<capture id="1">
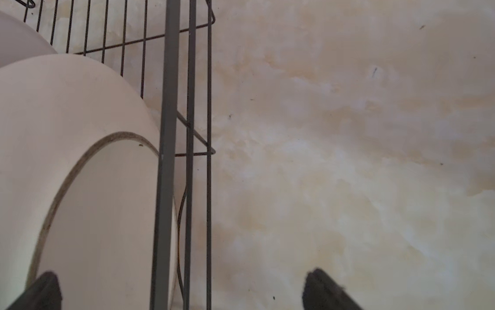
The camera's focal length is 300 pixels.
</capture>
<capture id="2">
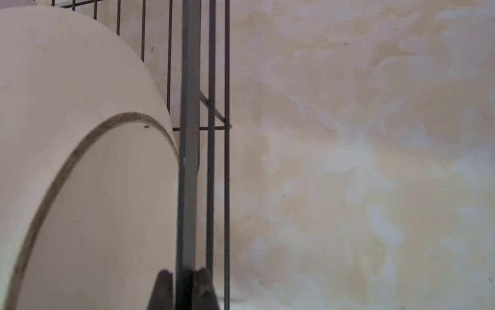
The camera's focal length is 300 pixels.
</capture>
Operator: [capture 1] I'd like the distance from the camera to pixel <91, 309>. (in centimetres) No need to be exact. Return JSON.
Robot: {"value_cm": 12}
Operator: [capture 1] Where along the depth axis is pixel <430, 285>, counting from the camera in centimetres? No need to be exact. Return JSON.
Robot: {"value_cm": 24}
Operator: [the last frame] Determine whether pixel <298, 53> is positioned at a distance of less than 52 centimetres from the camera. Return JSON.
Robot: {"value": true}
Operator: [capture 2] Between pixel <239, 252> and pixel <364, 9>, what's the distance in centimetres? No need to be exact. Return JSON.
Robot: {"value_cm": 19}
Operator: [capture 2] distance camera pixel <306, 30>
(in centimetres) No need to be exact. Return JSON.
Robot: {"value_cm": 24}
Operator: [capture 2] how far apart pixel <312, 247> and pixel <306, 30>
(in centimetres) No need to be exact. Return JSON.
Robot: {"value_cm": 15}
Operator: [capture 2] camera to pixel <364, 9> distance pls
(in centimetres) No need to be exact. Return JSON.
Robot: {"value_cm": 23}
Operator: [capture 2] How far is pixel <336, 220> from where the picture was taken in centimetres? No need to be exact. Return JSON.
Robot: {"value_cm": 23}
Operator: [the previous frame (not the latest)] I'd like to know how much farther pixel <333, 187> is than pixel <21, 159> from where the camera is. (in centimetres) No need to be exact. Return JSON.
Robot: {"value_cm": 16}
